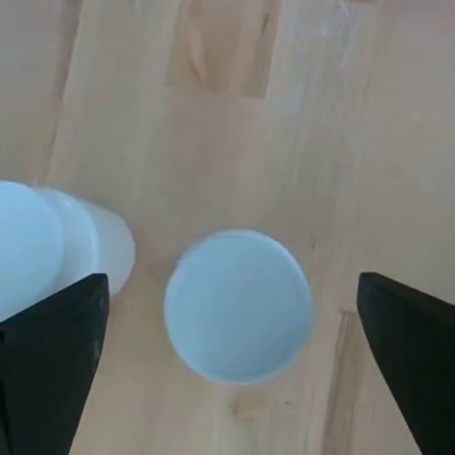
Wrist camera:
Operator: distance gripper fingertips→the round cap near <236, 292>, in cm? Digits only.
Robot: 1.1
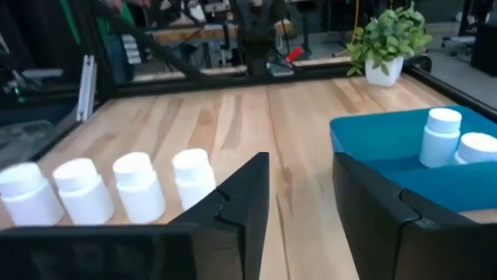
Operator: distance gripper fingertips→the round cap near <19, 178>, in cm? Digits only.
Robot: 33.6
